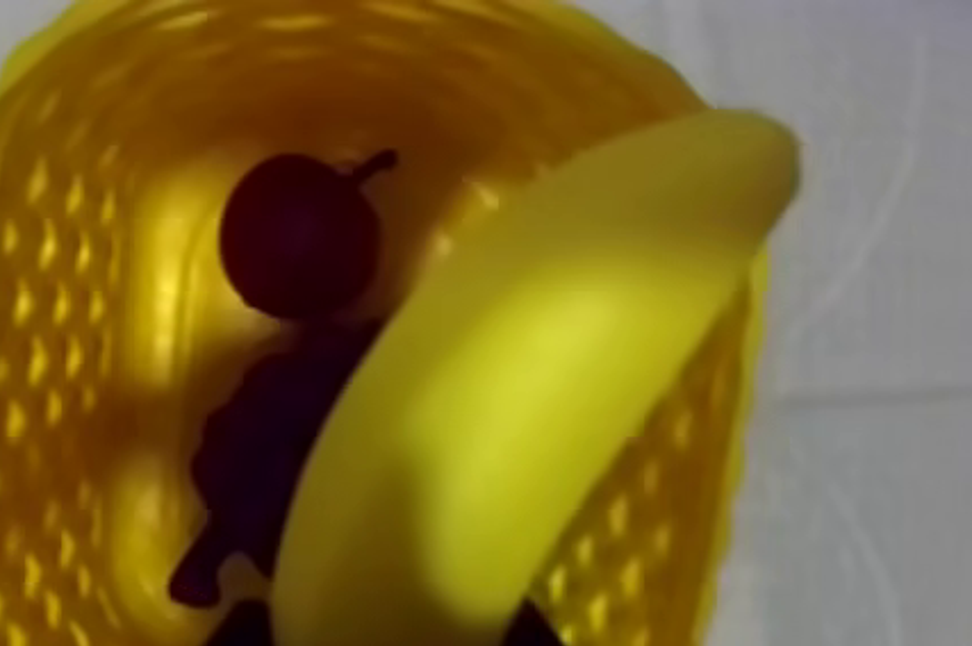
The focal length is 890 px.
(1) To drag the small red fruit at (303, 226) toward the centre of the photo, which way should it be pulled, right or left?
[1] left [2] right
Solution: [2] right
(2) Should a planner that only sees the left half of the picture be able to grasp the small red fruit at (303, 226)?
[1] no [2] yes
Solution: [2] yes
